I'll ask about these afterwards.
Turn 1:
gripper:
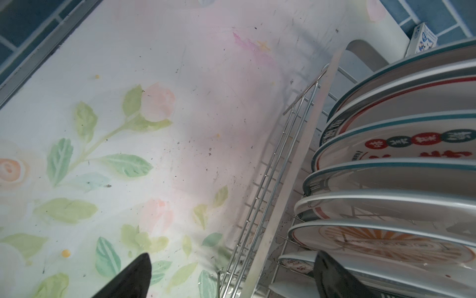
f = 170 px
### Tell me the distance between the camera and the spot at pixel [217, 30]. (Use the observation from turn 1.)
Its depth is about 23.5 centimetres.

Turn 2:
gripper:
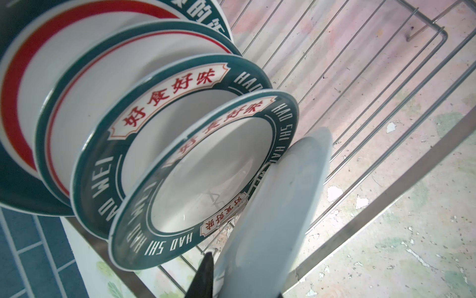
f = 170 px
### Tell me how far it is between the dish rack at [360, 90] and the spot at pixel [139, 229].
Around 27.6 centimetres, point to point.

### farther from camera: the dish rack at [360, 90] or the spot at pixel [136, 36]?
The dish rack at [360, 90] sits farther back.

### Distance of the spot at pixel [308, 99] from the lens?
I'd say 22.2 centimetres.

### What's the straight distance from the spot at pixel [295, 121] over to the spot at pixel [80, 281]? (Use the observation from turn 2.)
approx 53.2 centimetres

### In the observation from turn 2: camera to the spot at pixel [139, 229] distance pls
The spot at pixel [139, 229] sits about 11.6 centimetres away.

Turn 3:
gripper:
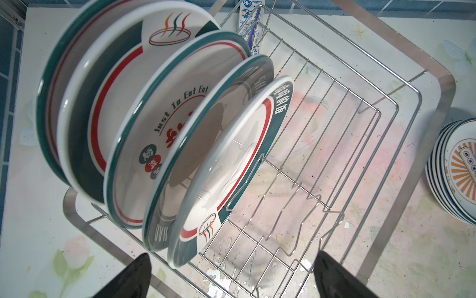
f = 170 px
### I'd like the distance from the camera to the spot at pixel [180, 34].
Depth: 13.3 centimetres.

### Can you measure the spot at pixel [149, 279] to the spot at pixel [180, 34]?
Around 16.1 centimetres.

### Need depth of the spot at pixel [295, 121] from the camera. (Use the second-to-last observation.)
About 14.7 centimetres from the camera.

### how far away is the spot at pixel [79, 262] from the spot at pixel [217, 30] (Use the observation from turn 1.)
31.8 centimetres

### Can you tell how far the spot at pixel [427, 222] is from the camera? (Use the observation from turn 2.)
Roughly 20.9 centimetres from the viewpoint.

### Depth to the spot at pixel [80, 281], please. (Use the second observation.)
It's about 37.1 centimetres away.

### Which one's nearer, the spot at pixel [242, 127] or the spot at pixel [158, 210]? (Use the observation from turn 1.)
The spot at pixel [158, 210] is in front.

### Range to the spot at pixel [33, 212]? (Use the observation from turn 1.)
Close to 17.6 centimetres.

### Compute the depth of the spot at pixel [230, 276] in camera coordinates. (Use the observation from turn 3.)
It's about 27.4 centimetres away.

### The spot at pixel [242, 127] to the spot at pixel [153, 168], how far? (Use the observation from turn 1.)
~13.0 centimetres

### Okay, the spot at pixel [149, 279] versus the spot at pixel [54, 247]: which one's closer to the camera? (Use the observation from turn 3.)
The spot at pixel [149, 279] is in front.

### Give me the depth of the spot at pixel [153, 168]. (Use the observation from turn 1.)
20.8 centimetres.

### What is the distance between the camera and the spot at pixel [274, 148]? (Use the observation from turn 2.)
I'd estimate 16.9 centimetres.

